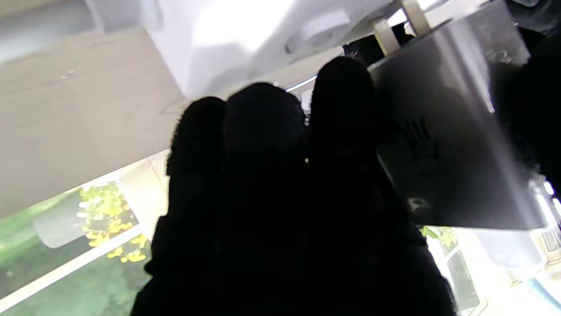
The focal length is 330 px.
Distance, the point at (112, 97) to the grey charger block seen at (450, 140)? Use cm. 15.0
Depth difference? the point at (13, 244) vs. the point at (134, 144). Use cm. 9.6
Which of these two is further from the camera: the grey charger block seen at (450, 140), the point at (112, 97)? point at (112, 97)
